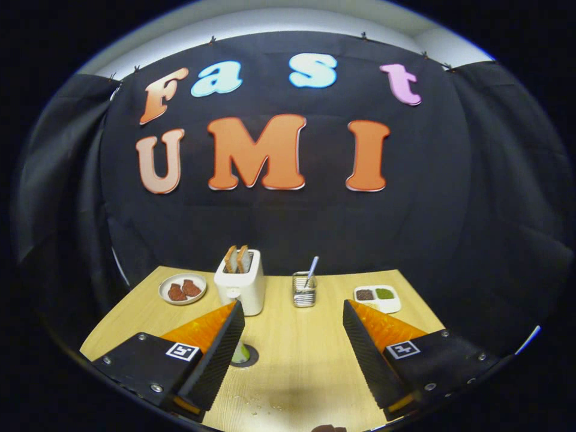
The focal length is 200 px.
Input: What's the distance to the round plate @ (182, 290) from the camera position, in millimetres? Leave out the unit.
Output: 599
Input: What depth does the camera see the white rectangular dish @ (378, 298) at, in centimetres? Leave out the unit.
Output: 53.5
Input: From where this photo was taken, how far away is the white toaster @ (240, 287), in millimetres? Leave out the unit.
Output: 468
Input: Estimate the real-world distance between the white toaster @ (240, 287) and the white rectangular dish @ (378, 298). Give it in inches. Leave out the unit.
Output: 17.0
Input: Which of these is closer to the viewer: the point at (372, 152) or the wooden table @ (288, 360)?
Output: wooden table @ (288, 360)
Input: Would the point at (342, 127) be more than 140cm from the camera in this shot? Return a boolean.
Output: false
